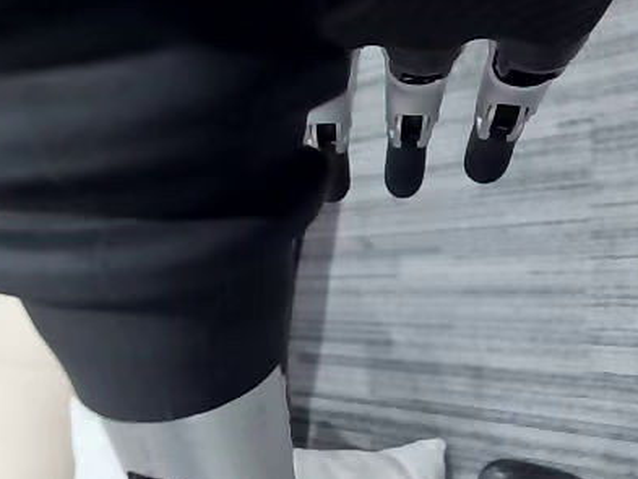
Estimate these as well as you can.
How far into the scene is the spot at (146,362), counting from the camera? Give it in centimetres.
5.8

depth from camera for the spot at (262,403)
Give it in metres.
0.067

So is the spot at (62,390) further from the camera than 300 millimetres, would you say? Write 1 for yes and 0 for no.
1

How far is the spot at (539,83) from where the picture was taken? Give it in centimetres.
13.3

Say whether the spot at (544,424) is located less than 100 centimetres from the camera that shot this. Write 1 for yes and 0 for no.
1

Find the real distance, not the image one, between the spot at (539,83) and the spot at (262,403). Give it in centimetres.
11.3

